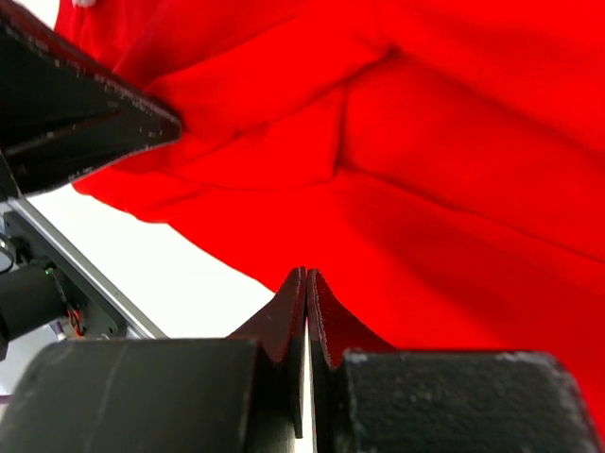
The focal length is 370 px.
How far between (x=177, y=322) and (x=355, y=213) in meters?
0.20

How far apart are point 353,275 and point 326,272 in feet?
0.05

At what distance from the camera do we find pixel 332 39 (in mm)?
156

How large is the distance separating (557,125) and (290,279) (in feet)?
0.35

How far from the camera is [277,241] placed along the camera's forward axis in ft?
0.69

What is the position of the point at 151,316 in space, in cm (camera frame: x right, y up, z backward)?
(-14.1, -7.5, -32.9)

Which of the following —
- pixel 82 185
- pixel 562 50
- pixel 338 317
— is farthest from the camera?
pixel 82 185

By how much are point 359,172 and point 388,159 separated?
0.01 m

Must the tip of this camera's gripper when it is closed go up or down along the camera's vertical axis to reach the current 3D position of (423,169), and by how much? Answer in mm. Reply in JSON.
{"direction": "up", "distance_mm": 45}

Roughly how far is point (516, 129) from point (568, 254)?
0.05 m

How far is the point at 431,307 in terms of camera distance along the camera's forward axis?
0.575ft

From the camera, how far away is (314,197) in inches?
7.44

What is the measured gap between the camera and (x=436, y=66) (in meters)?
0.14

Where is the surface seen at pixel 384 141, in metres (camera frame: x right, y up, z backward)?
(0.032, 0.040, -0.162)

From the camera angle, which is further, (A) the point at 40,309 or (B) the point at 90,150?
(A) the point at 40,309

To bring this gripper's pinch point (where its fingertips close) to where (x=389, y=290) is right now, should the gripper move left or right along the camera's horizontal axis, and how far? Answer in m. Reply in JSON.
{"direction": "right", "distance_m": 0.041}

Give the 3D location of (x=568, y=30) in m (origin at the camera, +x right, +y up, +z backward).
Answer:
(0.083, 0.065, -0.118)

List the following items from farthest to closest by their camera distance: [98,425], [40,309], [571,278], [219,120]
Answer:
[40,309]
[219,120]
[571,278]
[98,425]

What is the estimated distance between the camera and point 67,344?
0.112 ft

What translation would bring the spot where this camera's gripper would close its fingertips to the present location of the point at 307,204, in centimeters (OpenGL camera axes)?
(0.0, 3.2, -4.3)

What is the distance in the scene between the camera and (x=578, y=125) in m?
0.12

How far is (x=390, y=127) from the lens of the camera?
6.22 inches

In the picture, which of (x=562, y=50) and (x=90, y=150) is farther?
(x=90, y=150)

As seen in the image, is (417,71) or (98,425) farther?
(417,71)

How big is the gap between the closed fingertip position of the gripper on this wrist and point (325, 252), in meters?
0.05

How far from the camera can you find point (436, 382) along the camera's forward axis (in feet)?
0.10

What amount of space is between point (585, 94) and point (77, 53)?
0.19 meters
